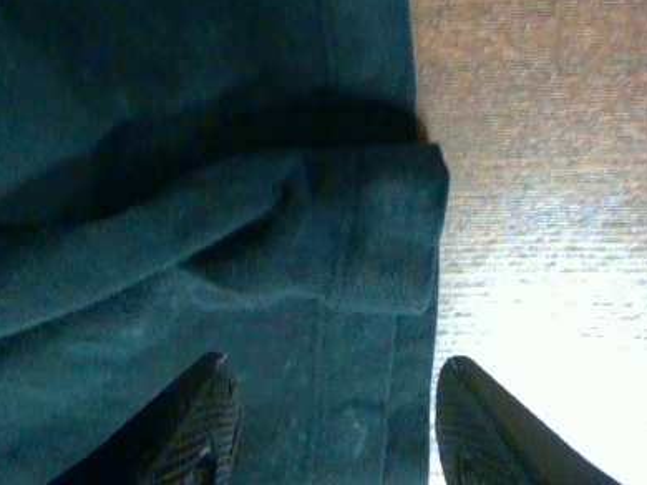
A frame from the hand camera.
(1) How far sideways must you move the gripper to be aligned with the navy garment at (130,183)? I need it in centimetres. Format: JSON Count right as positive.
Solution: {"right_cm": -5.9}
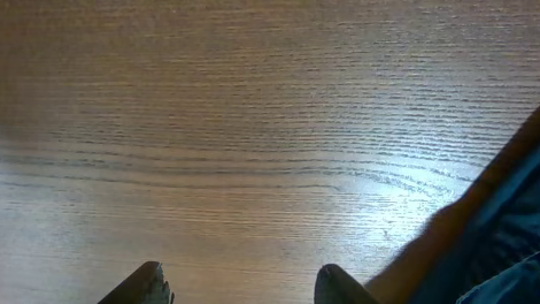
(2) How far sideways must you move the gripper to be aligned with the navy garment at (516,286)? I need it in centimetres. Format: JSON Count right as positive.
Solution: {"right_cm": 15.3}
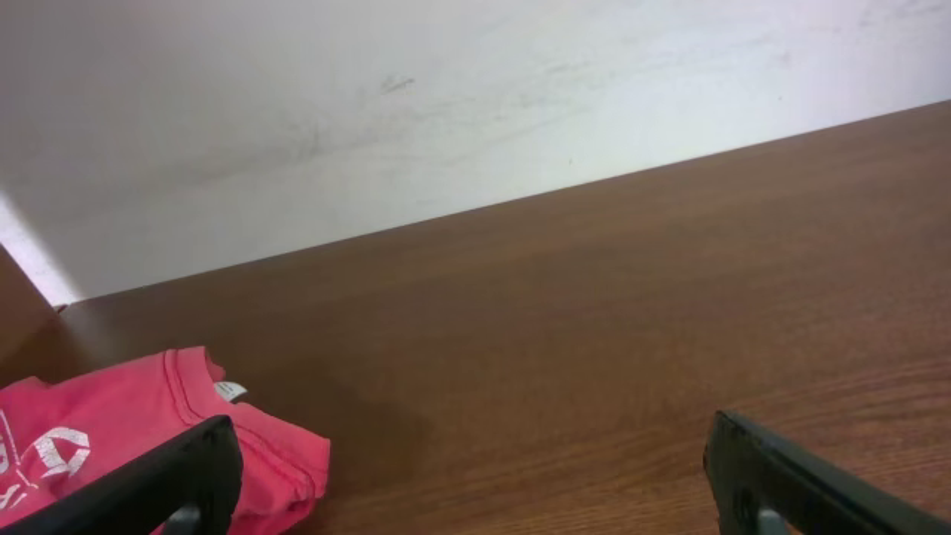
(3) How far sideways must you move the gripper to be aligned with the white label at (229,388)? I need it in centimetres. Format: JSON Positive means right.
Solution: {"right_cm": -15.2}
